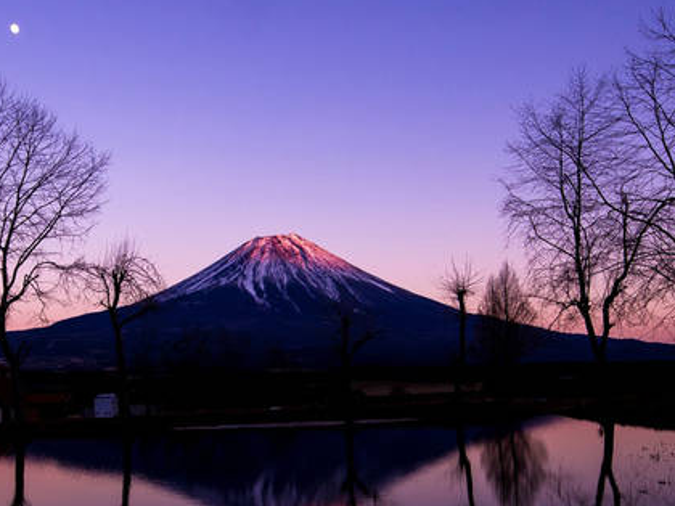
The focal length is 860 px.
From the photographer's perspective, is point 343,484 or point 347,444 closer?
point 343,484

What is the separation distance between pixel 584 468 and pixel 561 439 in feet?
33.8

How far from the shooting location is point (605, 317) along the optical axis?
4203 cm

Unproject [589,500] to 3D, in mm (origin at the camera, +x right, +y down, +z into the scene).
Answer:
(4821, 4867, 18074)

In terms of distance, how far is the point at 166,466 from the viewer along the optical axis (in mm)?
25157

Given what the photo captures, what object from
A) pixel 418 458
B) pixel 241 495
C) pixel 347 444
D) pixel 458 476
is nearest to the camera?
pixel 241 495

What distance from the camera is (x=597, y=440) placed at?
106 ft

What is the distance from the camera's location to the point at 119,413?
4741 centimetres

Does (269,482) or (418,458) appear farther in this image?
(418,458)

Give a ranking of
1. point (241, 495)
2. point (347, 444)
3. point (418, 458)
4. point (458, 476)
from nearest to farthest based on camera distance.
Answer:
point (241, 495)
point (458, 476)
point (418, 458)
point (347, 444)

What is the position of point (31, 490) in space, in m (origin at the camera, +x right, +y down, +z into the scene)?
(-7.23, 5.67, 19.63)

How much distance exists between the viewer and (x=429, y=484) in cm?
2112

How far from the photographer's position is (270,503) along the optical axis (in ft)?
58.9

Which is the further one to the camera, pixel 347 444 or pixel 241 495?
pixel 347 444

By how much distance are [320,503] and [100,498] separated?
4.84m

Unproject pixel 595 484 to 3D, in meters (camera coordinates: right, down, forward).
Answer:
(5.60, 5.15, 20.48)

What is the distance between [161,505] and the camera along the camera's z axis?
17632 millimetres

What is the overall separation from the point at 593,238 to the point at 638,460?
27.0 ft

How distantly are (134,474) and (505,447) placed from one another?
13.5 m

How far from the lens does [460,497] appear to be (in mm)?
19038

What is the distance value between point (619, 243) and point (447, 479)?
1078 centimetres

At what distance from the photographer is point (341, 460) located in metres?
26.5

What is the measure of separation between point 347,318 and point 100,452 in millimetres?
33264
